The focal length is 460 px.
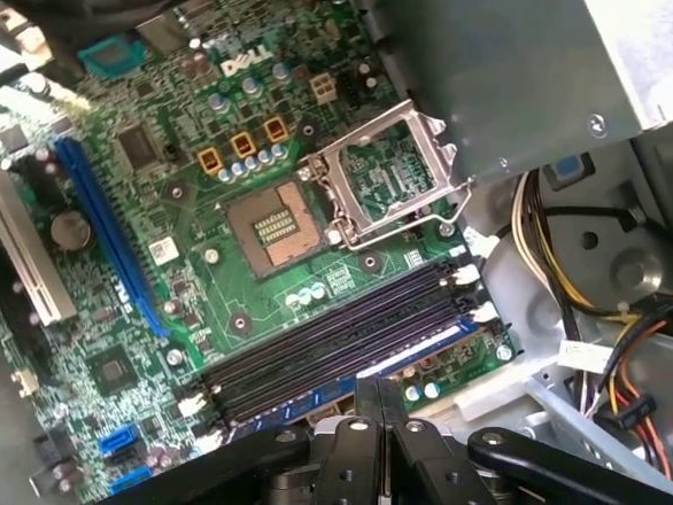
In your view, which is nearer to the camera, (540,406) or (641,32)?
(641,32)

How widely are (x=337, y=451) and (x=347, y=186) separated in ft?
0.489

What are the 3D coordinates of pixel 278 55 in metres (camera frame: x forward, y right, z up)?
(0.232, -0.030, 0.101)

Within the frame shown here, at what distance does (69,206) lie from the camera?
233mm

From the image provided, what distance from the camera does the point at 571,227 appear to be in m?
0.244

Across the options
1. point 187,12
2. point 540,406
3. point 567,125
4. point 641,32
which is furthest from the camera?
point 540,406

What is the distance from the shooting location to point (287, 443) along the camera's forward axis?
0.341 feet

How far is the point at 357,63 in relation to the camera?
0.757 feet

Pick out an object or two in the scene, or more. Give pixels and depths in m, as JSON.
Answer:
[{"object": "processor socket", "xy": [273, 220], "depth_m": 0.234}]

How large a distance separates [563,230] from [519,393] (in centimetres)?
9.2

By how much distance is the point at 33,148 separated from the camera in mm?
234

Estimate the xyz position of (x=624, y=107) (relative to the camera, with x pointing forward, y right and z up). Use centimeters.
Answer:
(9.5, 6.1, 3.1)

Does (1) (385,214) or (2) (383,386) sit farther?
(1) (385,214)

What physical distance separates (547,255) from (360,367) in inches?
4.46

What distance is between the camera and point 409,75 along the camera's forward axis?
23.0cm

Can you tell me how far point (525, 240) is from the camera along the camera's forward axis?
0.768 feet

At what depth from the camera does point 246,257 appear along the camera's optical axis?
0.233 metres

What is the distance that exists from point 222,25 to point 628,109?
0.202 meters
